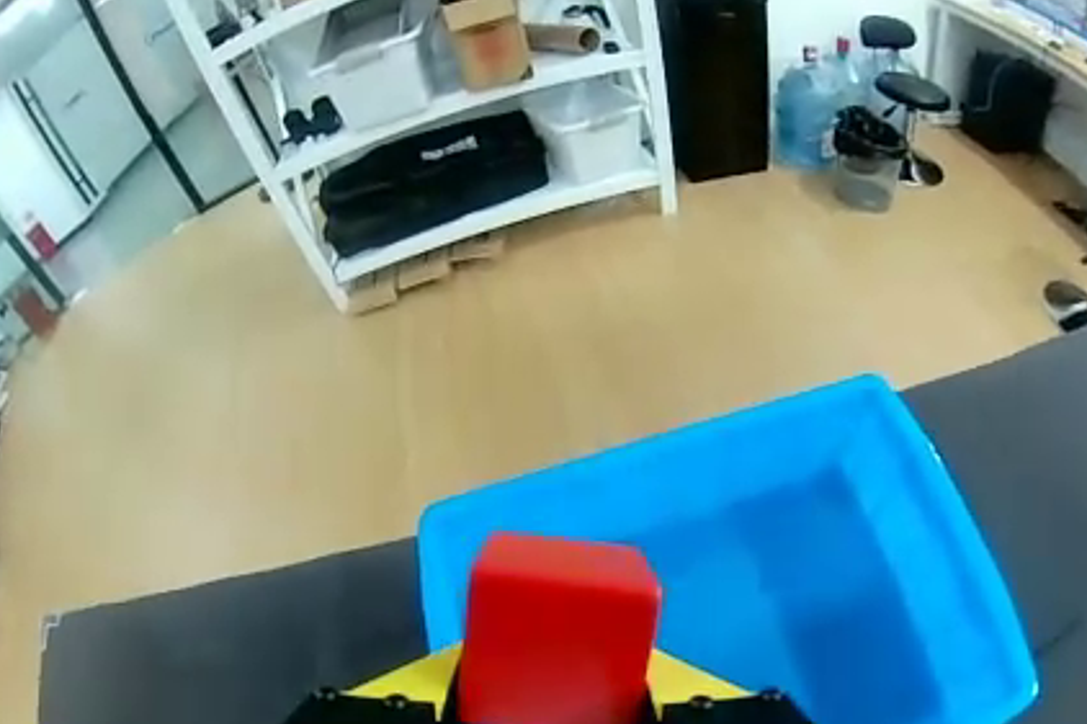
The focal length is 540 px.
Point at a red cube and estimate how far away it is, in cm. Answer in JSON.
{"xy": [560, 611], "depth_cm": 8.8}
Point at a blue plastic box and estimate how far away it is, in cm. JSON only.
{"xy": [812, 542], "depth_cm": 25.2}
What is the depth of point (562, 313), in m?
1.45
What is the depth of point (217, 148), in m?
2.46
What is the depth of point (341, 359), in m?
1.54
